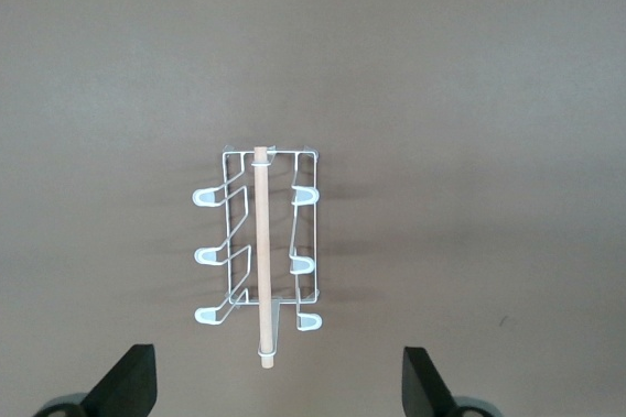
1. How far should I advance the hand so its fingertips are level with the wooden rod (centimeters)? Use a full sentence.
Along where the gripper points, the separation between its tips and the wooden rod is 28.5 centimetres.
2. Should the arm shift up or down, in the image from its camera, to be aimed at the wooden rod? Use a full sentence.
To point right at the wooden rod, the image-frame shift for the gripper is up.
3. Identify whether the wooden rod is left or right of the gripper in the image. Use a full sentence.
Compared with the jaws, the wooden rod is off to the left.
